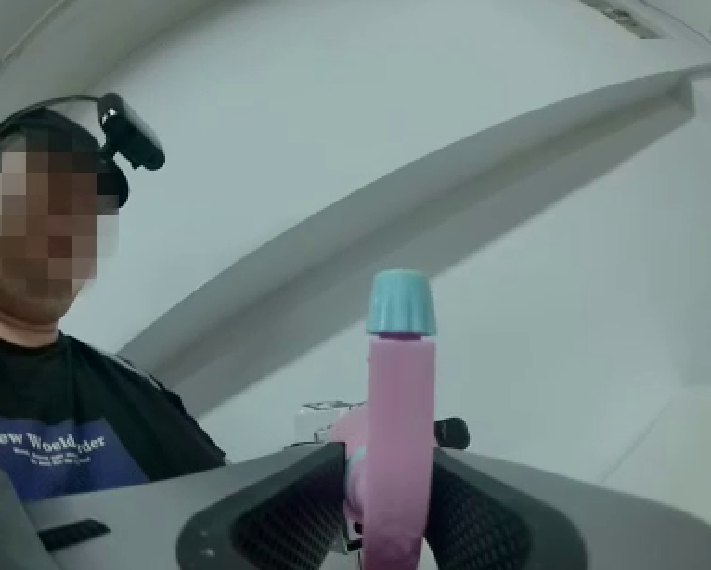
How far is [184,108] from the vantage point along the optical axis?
27.46 inches

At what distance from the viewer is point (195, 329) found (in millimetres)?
589

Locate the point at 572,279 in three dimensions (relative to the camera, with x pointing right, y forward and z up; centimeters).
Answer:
(48.7, 53.4, 2.2)

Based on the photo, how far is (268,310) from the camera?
2.063 feet

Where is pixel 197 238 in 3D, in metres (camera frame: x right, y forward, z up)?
(-0.305, 0.517, 0.093)

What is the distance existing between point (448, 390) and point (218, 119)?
827mm

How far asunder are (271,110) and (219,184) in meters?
0.22

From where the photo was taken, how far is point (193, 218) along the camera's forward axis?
537mm

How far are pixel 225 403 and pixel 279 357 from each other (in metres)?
0.17

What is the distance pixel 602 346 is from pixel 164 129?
4.039 feet

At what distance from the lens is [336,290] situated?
2.028ft

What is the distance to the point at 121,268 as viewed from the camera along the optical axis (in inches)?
21.20

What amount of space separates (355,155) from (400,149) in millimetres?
84

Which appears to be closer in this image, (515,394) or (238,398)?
(515,394)

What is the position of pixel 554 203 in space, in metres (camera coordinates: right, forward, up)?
(0.492, 0.605, 0.217)

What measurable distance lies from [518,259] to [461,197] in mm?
201

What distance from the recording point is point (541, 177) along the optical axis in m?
0.64

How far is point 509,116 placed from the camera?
0.50 m

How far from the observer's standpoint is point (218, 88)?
0.70m

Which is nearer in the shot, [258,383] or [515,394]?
[515,394]

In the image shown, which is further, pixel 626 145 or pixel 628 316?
pixel 626 145
